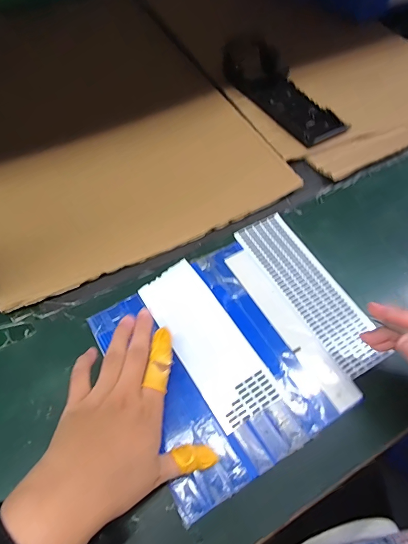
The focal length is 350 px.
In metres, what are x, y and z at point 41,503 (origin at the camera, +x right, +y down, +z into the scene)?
(-0.091, 0.131, 0.191)

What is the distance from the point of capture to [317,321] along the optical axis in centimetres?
37.8

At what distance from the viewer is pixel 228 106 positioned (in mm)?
535

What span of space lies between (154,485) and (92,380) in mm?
90

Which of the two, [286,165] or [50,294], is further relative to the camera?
[286,165]

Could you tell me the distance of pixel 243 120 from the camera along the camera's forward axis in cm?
52.1

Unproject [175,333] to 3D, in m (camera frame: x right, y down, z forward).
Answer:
(-0.028, 0.061, 0.347)

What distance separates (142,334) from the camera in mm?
300

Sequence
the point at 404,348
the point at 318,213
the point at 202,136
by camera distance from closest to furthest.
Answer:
the point at 404,348, the point at 318,213, the point at 202,136

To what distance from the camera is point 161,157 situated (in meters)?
0.529

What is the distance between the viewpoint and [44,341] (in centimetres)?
34.9

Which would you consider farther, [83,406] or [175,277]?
[175,277]

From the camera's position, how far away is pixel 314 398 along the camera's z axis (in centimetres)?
32.6

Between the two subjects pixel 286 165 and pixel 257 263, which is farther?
pixel 286 165

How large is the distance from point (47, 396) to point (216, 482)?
17.1 centimetres

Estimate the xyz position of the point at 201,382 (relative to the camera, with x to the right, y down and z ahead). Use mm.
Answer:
(-2, 104, 326)

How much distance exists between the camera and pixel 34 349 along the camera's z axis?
34.5 centimetres

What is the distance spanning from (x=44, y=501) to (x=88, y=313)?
7.73 inches

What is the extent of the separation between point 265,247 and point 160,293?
5.50 inches

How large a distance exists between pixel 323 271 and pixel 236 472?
0.233 meters

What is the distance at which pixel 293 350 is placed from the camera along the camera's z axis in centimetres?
35.0

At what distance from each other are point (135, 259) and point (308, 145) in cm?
28.5

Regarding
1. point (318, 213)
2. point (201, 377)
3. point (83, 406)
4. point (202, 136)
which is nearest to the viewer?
point (83, 406)
